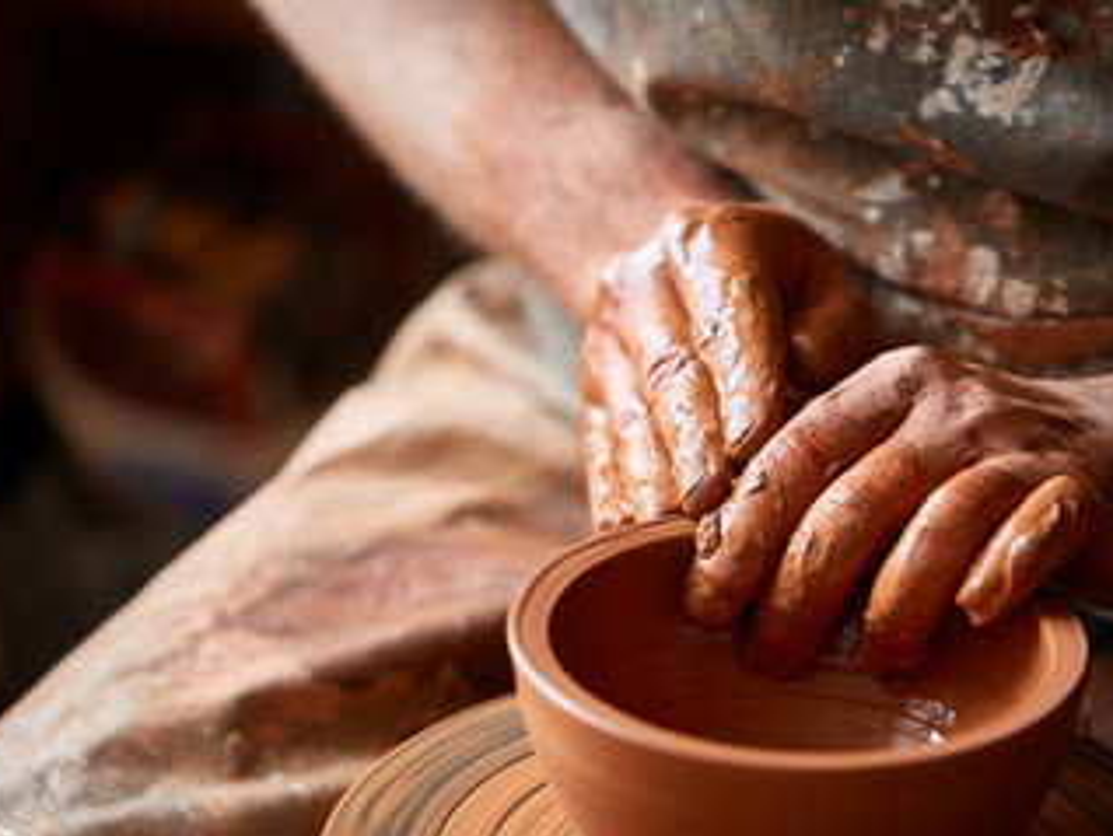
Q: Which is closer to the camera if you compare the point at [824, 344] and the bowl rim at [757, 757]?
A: The closer one is the bowl rim at [757, 757].
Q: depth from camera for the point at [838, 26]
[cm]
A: Estimated at 86 cm.
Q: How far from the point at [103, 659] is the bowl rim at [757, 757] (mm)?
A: I'd say 322 mm.
